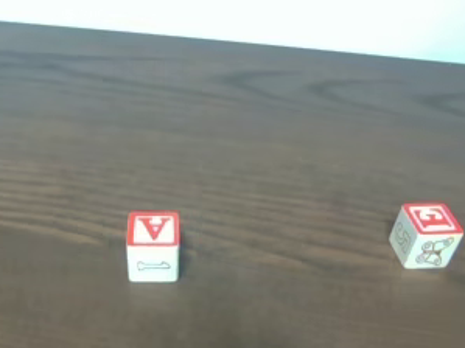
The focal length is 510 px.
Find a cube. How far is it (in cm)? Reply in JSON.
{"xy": [151, 227], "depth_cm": 29.8}
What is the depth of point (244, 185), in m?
0.38
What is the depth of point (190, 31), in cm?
59.1
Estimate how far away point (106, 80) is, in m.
0.49
